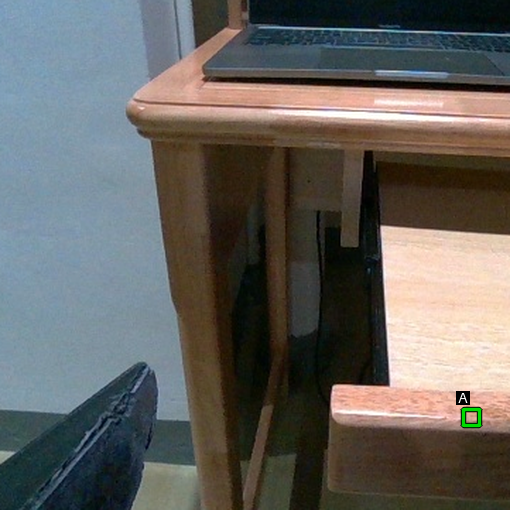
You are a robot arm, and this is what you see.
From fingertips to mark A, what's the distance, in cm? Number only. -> 12.9
